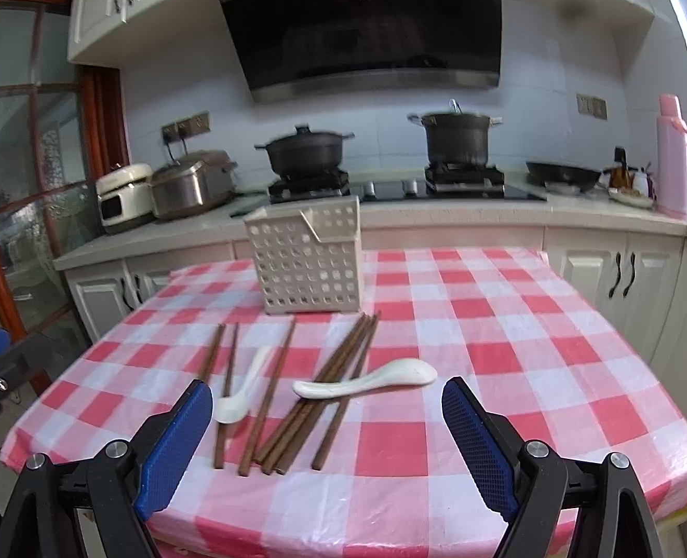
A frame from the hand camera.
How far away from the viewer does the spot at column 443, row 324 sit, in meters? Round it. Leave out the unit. 0.40
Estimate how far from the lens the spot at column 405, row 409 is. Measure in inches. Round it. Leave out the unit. 11
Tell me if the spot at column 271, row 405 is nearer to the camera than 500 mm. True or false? true
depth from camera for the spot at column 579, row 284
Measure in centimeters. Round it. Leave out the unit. 68
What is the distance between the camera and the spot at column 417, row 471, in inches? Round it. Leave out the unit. 8
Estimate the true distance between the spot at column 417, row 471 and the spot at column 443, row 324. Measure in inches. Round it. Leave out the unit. 9
